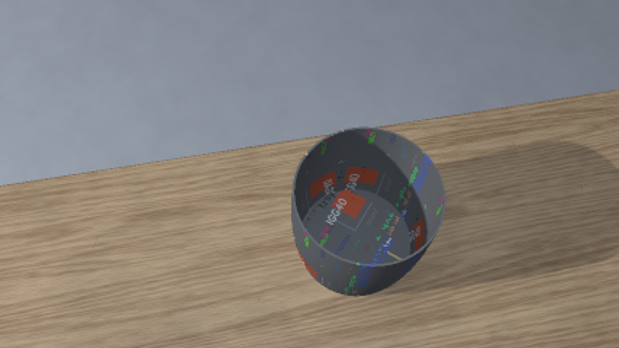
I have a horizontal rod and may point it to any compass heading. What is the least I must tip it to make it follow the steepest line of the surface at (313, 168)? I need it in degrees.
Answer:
87
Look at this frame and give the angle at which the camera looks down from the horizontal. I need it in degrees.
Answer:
62
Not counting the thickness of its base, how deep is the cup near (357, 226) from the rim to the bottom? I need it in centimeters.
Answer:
6.9
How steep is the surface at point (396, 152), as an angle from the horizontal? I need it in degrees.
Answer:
89
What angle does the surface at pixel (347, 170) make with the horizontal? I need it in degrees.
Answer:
83
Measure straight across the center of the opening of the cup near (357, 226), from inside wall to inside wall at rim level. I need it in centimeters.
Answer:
8.4
